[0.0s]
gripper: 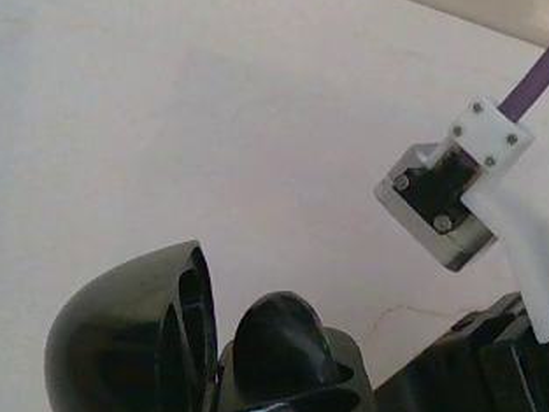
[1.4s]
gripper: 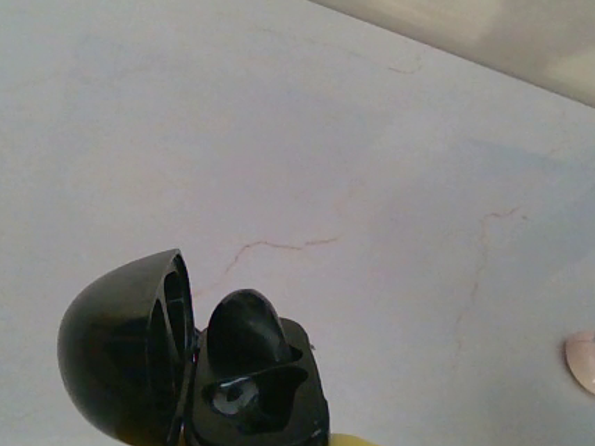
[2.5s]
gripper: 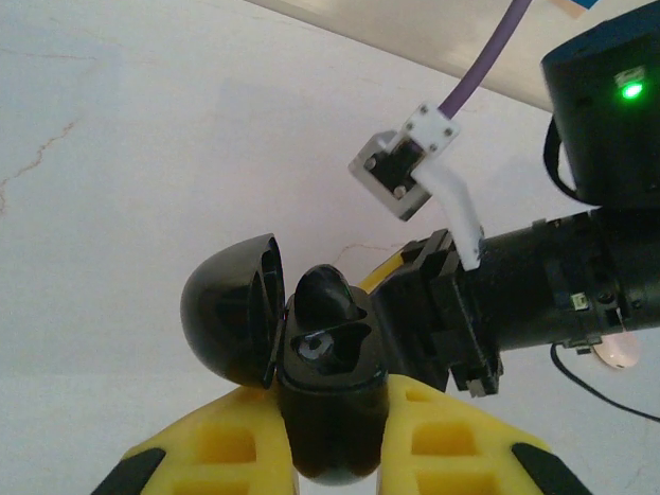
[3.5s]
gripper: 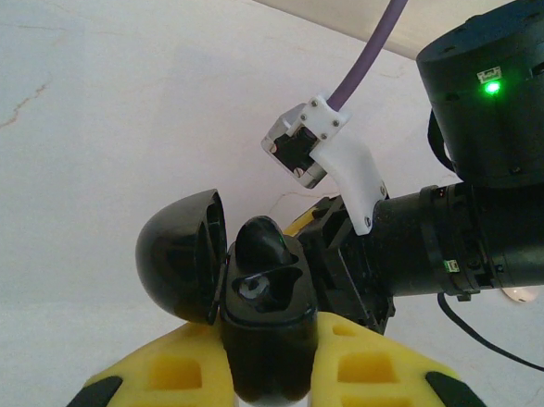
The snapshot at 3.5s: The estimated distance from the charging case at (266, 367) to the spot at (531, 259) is 5.8 inches.
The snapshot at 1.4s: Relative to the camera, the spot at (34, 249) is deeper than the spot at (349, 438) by 6.6 inches.
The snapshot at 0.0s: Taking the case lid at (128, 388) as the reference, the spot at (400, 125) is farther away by 14.7 inches.
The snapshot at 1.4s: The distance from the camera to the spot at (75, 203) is 11.0 inches.
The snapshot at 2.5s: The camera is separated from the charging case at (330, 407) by 2.7 inches.
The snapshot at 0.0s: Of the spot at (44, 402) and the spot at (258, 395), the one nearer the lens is the spot at (258, 395).
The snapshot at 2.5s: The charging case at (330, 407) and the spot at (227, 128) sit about 12.1 inches from each other.
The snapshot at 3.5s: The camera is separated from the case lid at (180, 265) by 2.7 inches.
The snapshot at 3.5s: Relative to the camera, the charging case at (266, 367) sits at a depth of 2.8 inches.
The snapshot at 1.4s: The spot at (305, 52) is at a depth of 19.0 inches.
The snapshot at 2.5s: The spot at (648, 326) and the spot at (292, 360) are 6.8 inches apart.
